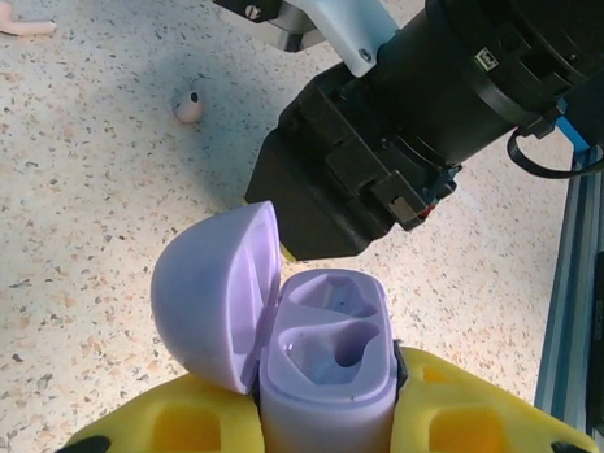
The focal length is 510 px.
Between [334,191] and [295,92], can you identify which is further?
[295,92]

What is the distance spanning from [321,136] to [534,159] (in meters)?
0.379

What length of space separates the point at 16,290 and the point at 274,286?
0.135m

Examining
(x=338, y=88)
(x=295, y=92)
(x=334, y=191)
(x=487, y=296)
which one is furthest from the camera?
(x=487, y=296)

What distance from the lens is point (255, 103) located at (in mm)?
299

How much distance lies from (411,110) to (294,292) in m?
0.112

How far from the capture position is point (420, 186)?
0.182 meters

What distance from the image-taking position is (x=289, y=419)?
0.068m

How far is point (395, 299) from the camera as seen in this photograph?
0.964 feet

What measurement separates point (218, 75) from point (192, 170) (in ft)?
0.237

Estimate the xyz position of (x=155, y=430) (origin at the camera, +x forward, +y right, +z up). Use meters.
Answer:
(0.069, -0.019, -0.027)

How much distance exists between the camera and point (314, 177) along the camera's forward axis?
0.201m

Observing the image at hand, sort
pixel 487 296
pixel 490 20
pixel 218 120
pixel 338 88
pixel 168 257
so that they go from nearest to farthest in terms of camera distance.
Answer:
pixel 168 257 → pixel 490 20 → pixel 338 88 → pixel 218 120 → pixel 487 296

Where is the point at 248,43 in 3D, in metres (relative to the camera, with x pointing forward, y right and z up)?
(0.319, -0.034, 0.118)

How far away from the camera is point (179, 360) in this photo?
0.071m

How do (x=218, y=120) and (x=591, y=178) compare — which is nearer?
(x=218, y=120)

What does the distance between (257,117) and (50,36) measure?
113 mm

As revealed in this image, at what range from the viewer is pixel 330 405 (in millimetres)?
67

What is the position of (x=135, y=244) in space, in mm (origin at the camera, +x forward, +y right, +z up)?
(218, -71, -7)

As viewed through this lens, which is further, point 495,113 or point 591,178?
point 591,178

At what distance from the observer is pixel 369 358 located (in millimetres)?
75

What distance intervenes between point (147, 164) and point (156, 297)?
6.99 inches

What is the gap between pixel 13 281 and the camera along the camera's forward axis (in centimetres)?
18.6
